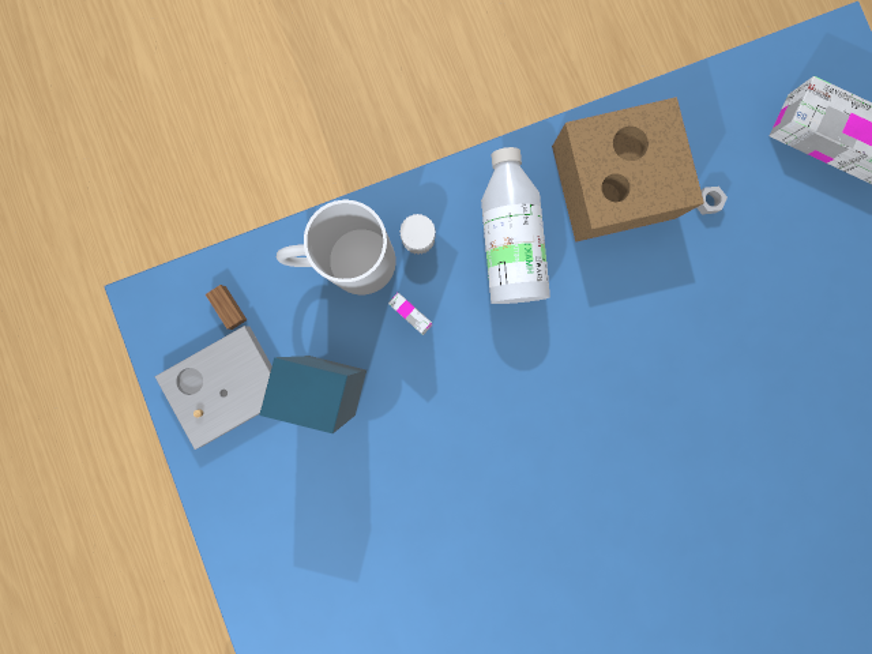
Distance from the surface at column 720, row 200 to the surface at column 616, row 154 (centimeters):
14.0 centimetres
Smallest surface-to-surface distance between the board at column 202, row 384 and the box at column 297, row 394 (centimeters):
1.0 centimetres
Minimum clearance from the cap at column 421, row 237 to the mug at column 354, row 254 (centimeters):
1.1 centimetres
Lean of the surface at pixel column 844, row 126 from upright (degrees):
90 deg
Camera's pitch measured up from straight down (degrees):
2 deg
